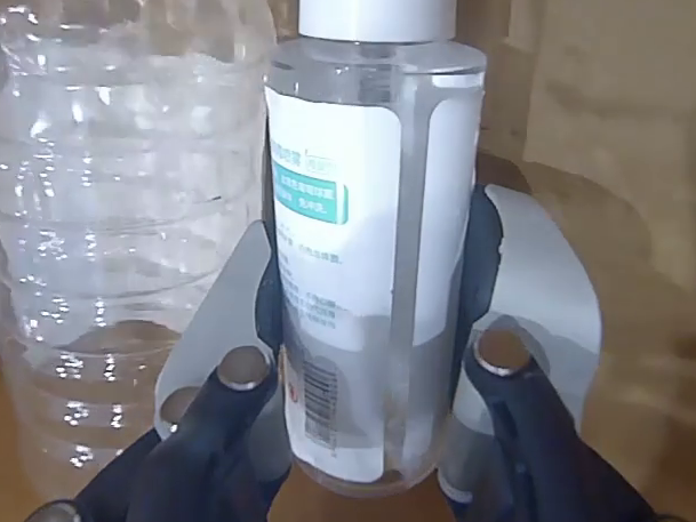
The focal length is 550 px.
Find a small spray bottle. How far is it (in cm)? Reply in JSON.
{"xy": [376, 94], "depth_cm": 8.2}
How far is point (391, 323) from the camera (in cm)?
9.9
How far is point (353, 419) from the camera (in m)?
0.11
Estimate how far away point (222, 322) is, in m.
0.10
